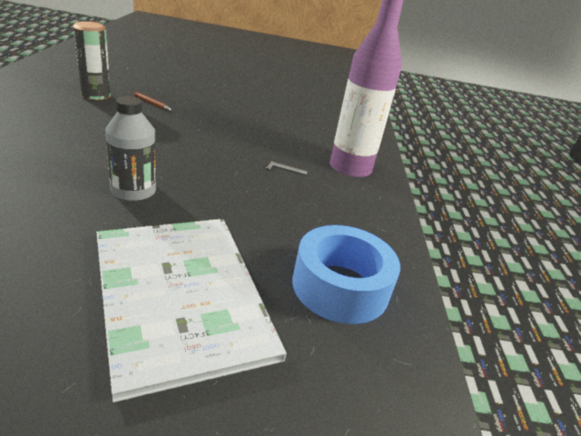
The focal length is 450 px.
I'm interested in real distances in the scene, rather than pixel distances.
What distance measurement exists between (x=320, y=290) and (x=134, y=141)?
0.300 m

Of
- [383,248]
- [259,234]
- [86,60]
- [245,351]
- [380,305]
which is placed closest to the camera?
[245,351]

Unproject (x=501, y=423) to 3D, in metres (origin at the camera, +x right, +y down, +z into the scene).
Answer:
(0.660, 0.643, 1.399)

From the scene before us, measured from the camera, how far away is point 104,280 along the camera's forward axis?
1.511ft

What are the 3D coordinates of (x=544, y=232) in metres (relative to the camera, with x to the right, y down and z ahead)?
(1.385, 0.077, 2.443)

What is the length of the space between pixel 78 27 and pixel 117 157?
0.372 meters

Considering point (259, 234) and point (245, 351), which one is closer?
point (245, 351)

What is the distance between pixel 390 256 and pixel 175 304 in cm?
24.0

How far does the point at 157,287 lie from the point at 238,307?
8.7 centimetres

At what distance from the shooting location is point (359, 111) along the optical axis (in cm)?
70.4

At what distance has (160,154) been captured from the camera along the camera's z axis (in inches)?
28.52

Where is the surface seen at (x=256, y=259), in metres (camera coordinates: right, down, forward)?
(-0.041, 0.050, 0.543)

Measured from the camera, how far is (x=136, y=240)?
52.1 cm

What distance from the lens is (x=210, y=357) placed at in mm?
401

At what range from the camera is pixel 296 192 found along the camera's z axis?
2.268 ft

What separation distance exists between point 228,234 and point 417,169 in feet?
8.198

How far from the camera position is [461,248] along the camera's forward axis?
7.174 feet

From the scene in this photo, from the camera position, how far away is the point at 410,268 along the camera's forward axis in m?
0.574

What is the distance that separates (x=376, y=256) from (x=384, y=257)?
1.5 centimetres

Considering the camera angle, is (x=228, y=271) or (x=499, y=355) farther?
(x=499, y=355)

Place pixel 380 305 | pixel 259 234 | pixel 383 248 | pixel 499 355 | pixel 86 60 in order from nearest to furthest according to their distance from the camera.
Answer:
pixel 380 305, pixel 383 248, pixel 259 234, pixel 86 60, pixel 499 355

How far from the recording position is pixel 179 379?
383 millimetres
